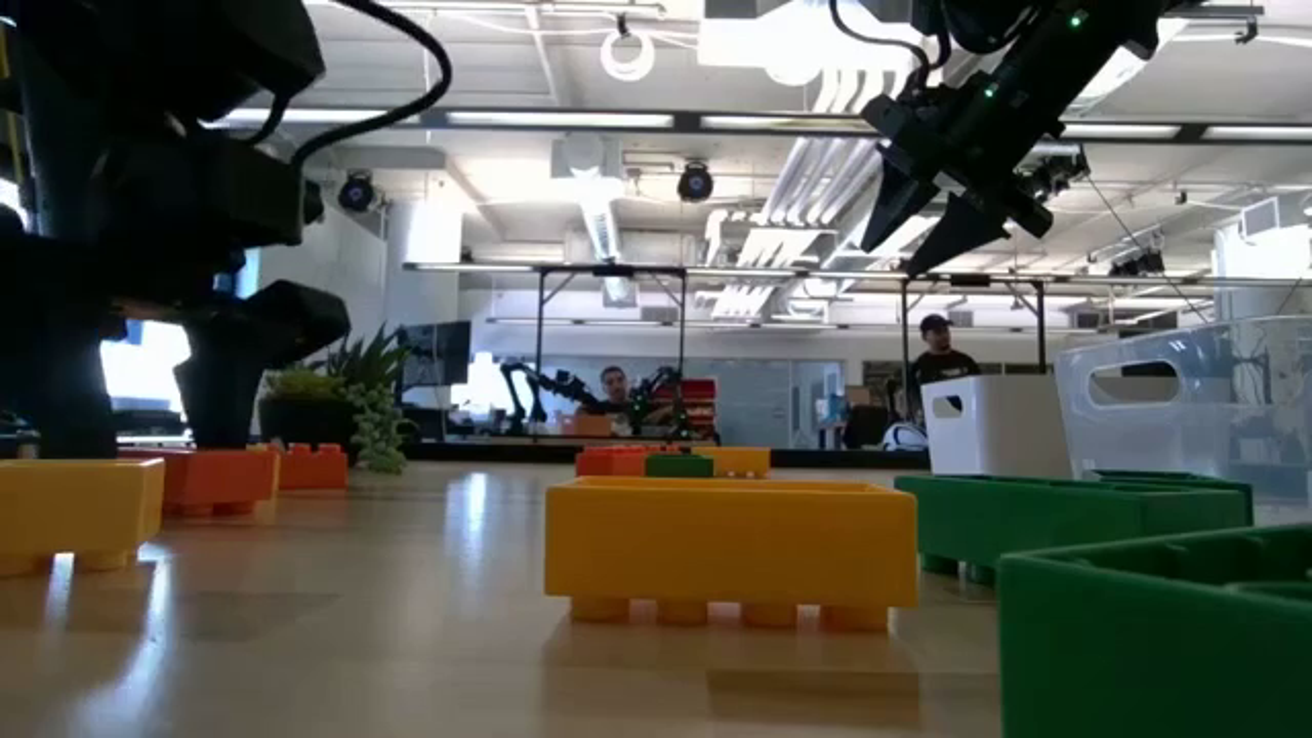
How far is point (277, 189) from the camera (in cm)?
27.4
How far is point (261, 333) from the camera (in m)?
0.31
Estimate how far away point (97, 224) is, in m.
0.26
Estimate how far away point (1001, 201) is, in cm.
52.5
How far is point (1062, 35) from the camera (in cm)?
43.2
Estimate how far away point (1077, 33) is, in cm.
42.8
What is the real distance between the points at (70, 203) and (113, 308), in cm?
4.3
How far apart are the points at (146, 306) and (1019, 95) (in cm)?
51.3
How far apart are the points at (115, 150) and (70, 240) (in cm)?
4.0
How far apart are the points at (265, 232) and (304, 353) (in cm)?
10.2
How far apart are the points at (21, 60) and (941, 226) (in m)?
0.56
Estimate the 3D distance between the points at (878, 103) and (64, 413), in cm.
47.0
